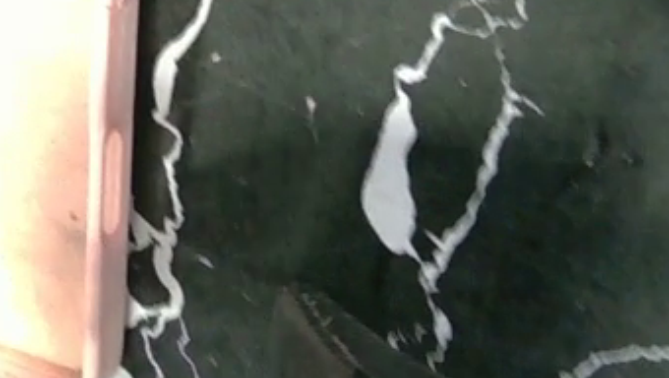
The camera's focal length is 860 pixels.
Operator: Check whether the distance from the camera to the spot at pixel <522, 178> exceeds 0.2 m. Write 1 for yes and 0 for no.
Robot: 0
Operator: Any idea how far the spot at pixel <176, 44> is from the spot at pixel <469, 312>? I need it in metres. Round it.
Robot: Estimated: 0.07 m.
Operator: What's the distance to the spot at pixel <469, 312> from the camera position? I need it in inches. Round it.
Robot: Approximately 6 in.
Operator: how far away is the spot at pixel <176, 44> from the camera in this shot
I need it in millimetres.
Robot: I'd say 150 mm.
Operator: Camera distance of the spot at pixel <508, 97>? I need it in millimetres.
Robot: 136 mm or so.
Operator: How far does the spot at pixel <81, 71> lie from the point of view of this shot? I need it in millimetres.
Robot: The spot at pixel <81, 71> sits about 153 mm away.
